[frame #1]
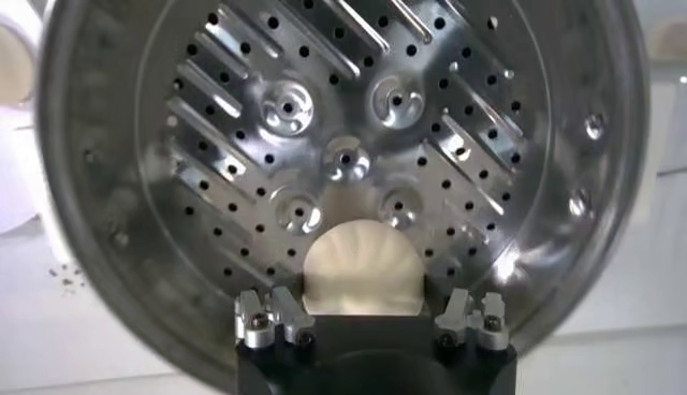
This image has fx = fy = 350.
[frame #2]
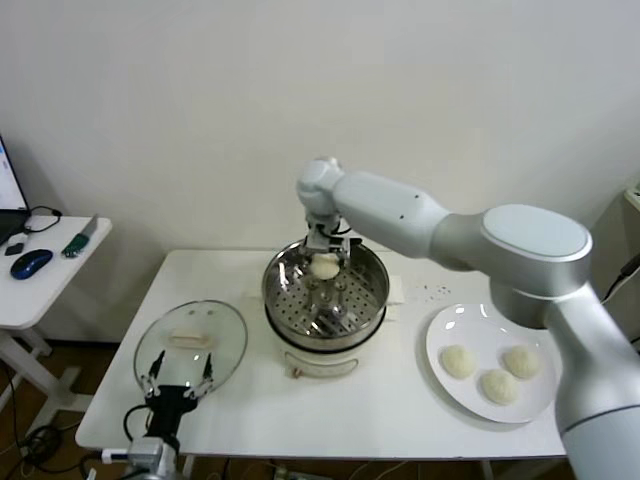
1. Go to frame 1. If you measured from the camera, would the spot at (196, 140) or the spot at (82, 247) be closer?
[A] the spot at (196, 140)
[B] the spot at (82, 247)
[B] the spot at (82, 247)
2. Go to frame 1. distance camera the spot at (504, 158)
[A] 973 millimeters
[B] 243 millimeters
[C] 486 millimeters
[B] 243 millimeters
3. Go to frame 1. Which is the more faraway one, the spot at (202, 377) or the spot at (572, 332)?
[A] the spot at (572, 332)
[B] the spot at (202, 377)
[A] the spot at (572, 332)
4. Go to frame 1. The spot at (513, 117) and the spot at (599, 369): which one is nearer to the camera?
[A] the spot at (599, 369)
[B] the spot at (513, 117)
[B] the spot at (513, 117)
